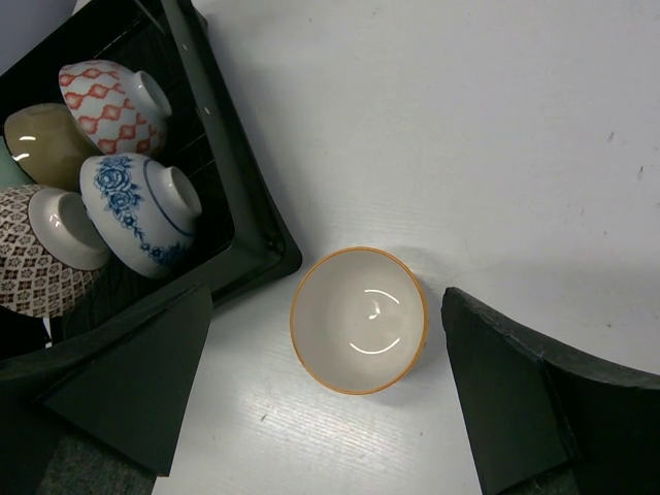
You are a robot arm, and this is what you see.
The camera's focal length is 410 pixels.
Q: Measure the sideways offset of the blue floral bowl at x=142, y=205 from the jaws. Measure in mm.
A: left 148 mm
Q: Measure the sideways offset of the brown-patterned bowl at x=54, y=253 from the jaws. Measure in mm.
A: left 217 mm
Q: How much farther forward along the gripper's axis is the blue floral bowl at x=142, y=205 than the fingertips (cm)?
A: 14.2 cm
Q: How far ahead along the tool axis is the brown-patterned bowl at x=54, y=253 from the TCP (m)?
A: 0.113 m
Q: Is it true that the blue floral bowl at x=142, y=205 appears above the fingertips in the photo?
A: yes
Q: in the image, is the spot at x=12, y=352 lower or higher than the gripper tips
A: lower
